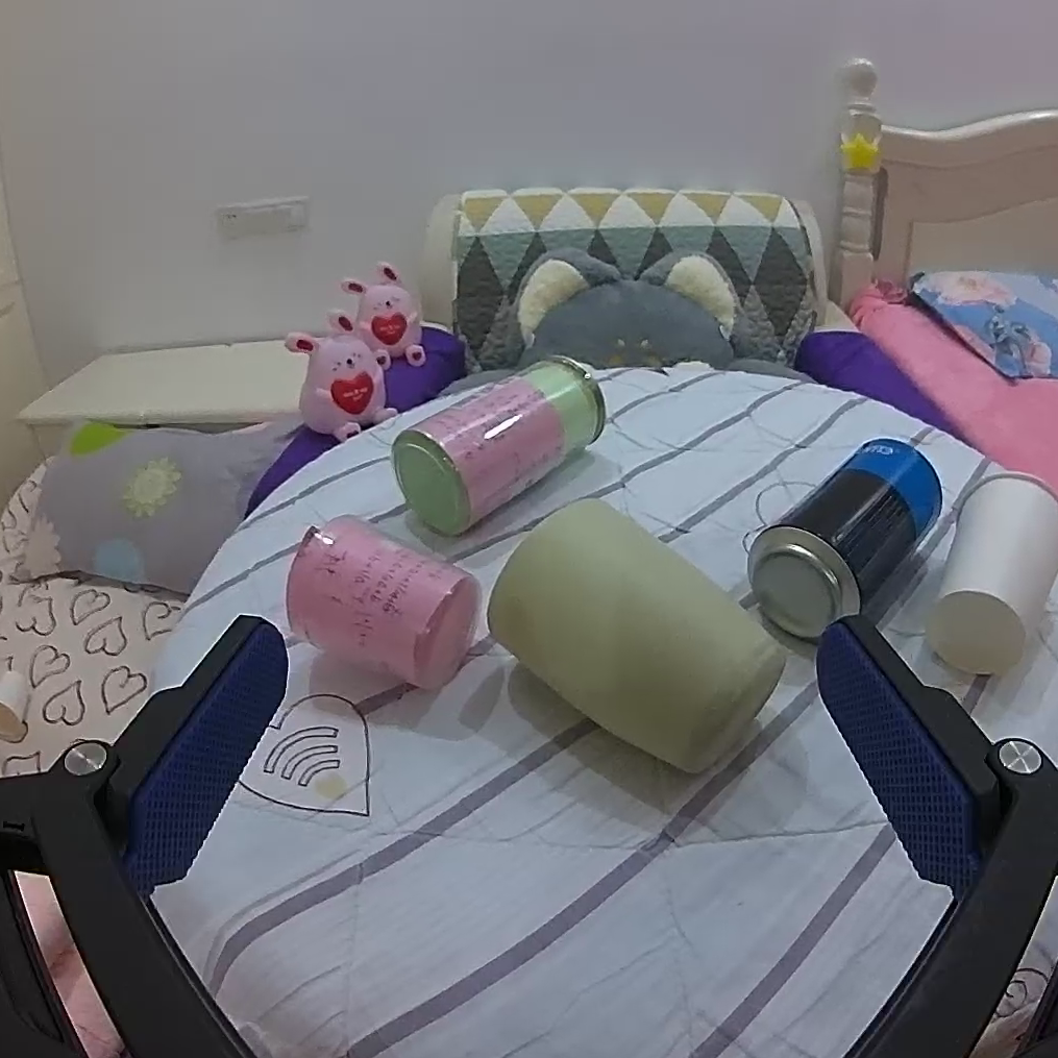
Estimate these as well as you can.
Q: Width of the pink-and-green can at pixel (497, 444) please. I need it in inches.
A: 2.5 inches wide.
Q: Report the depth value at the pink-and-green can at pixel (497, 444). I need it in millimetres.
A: I'd say 363 millimetres.
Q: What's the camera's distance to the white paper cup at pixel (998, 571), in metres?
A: About 0.230 metres from the camera.
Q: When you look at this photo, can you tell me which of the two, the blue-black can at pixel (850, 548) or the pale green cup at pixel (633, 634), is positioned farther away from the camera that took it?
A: That would be the blue-black can.
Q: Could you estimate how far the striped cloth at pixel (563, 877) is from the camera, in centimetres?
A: 18.4 centimetres from the camera.
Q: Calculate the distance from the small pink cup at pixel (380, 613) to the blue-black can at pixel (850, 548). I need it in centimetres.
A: Roughly 20.5 centimetres in a straight line.
